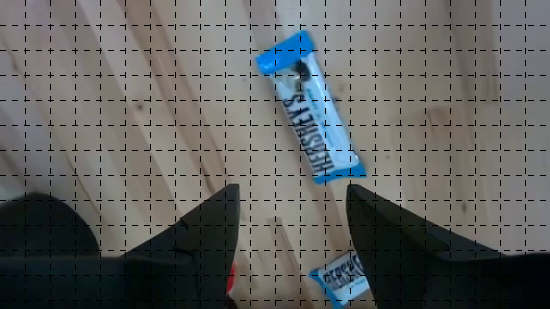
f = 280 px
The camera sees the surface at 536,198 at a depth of 16 cm.
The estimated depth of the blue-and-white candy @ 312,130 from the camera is 17 cm.
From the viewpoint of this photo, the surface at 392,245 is 8 cm away.
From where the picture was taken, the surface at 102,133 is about 23 cm away.
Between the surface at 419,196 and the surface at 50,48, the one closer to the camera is the surface at 419,196.
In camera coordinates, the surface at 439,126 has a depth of 16 cm.
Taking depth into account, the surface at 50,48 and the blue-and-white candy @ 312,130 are 21 cm apart.
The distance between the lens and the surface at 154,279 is 4 cm.
